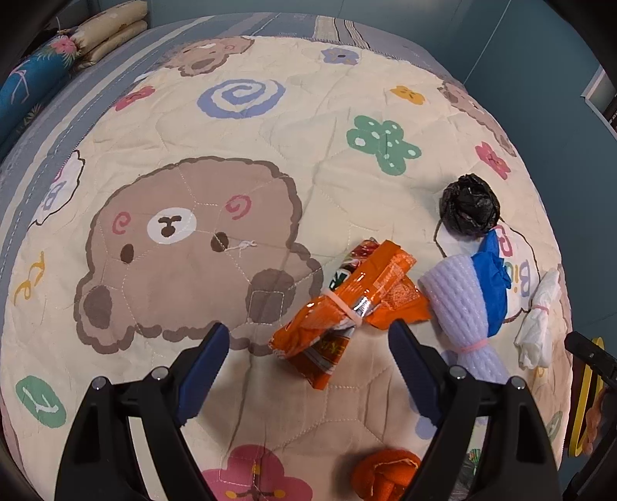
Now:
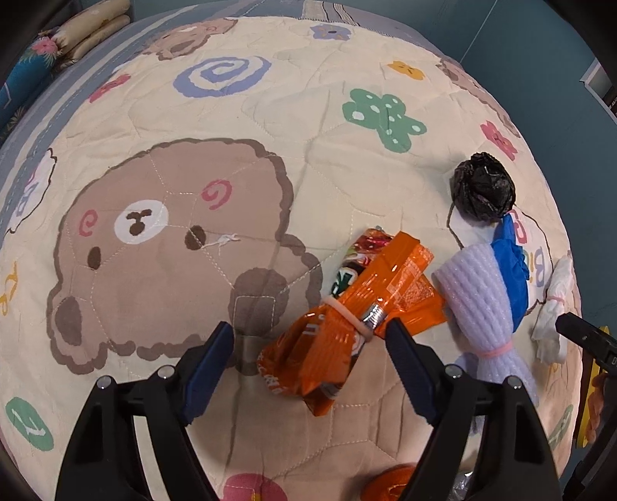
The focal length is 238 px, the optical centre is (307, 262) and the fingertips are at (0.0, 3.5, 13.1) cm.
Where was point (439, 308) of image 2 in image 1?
[424, 308]
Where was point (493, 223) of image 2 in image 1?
[478, 238]
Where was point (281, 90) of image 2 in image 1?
[293, 116]
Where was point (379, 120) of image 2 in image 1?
[378, 146]
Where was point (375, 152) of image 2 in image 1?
[372, 175]
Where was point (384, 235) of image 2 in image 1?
[375, 244]
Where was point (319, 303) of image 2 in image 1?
[319, 295]
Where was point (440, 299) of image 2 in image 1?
[426, 301]
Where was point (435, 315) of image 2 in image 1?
[420, 314]
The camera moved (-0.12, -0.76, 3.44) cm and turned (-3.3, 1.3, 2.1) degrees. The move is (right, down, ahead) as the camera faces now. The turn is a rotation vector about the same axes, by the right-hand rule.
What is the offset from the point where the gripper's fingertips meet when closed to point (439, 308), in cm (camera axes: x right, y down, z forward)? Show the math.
In image 1: (424, 308)
Lens distortion: too large to triangulate
Estimated depth ~ 14.3 cm
Right of the camera ~ 9.0 cm
Down from the camera ~ 3.1 cm
Offset = (right, down, depth) - fingertips = (9.0, 3.1, 14.3) - (0.0, 3.5, 13.1) = (9.0, -0.4, 1.2) cm
Would the fingertips close on that exact spot? no
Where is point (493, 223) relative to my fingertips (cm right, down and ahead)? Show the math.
In image 1: (478, 238)
Lens distortion: too large to triangulate
Estimated depth ~ 18.6 cm
Right of the camera ~ 18.9 cm
Down from the camera ~ -4.0 cm
Offset = (right, down, depth) - fingertips = (18.9, -4.0, 18.6) - (0.0, 3.5, 13.1) = (18.9, -7.5, 5.5) cm
Would the fingertips close on that exact spot? no
